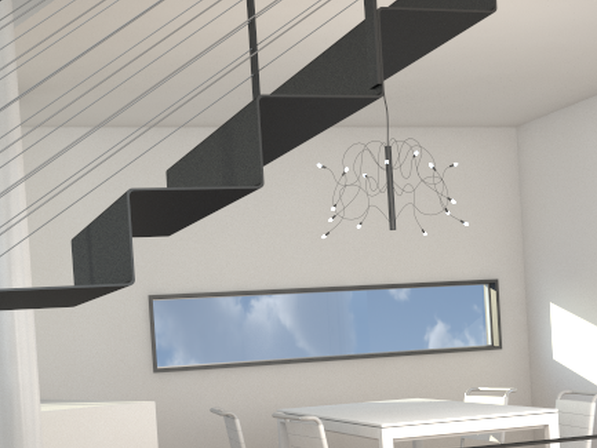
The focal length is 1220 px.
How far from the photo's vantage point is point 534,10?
15.0 ft

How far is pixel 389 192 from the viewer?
5.15m

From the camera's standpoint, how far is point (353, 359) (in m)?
6.74

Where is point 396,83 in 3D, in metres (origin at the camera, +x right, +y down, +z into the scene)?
(0.46, -0.64, 5.76)

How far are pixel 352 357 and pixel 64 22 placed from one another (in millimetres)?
2923

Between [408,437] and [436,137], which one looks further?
[436,137]

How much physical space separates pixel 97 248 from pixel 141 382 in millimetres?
3901

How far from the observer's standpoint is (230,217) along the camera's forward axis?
6.64 meters

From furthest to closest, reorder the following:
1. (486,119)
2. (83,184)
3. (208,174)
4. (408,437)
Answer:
(486,119)
(83,184)
(408,437)
(208,174)

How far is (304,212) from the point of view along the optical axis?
6762mm

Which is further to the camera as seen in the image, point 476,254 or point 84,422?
point 476,254

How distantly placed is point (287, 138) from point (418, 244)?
4.24m

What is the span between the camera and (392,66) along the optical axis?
9.41 ft

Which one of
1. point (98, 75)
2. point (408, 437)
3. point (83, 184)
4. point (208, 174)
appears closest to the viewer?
point (208, 174)

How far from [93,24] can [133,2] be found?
31cm

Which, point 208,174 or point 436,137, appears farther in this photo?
point 436,137

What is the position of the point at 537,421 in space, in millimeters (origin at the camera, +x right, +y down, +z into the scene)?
(877, 721, 4411)

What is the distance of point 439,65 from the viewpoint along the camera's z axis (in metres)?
5.43

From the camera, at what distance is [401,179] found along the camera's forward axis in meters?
6.94

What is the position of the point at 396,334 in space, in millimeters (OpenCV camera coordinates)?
(557, 626, 6933)

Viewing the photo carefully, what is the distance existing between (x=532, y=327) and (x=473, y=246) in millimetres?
585

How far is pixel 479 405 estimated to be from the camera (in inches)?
193

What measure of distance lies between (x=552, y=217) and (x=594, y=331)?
2.49 ft
